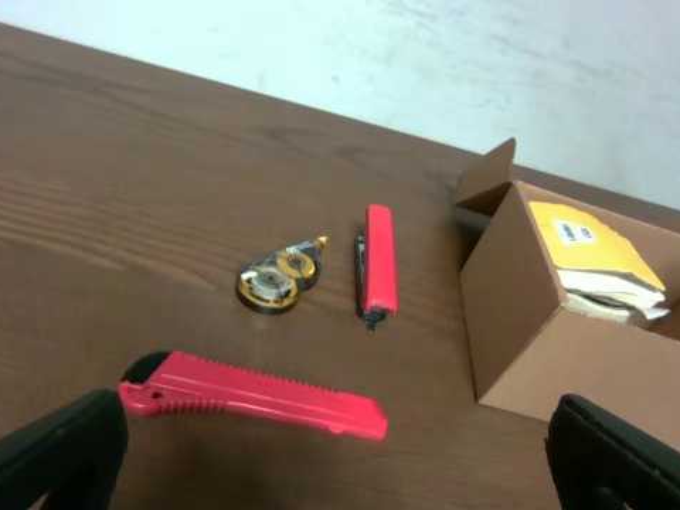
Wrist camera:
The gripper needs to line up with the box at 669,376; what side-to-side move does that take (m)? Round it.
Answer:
It comes to 0.19 metres right.
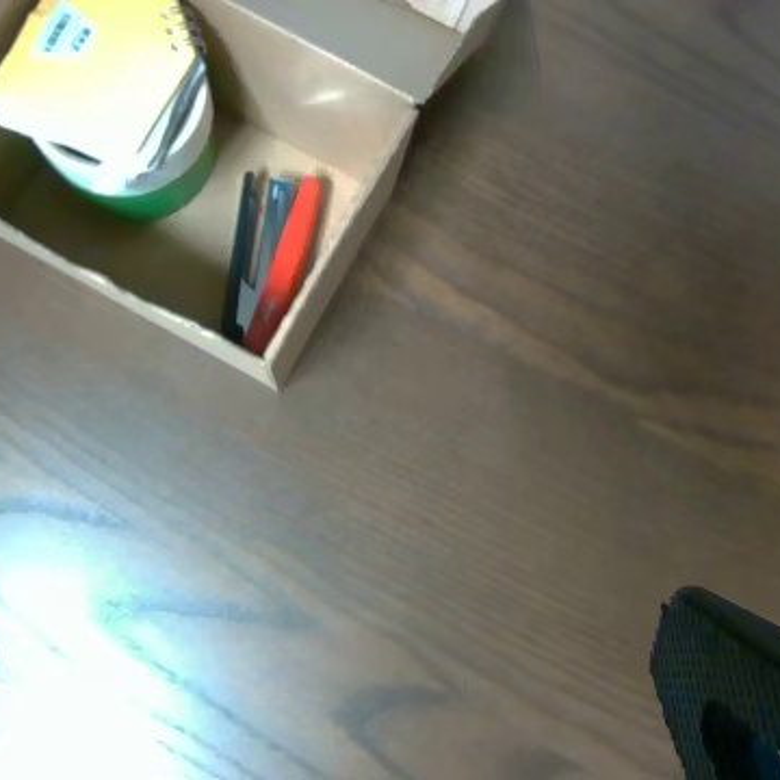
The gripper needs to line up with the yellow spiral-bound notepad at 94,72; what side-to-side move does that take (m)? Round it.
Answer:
It comes to 0.10 metres left.
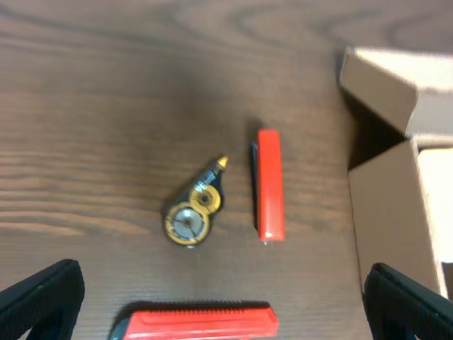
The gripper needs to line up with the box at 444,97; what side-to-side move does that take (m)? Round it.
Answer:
It comes to 0.25 metres right.
